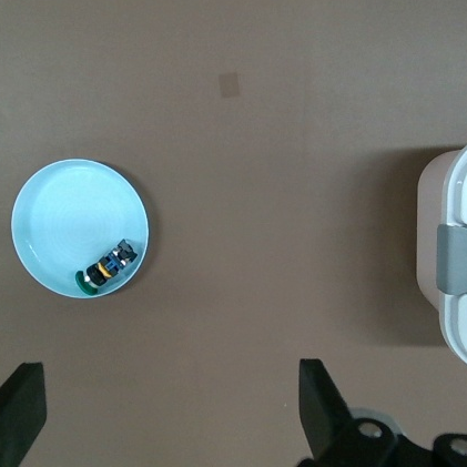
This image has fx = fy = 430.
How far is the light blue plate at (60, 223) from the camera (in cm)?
57.0
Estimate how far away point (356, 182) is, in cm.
53.5
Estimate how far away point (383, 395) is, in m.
0.56
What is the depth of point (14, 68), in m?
0.56
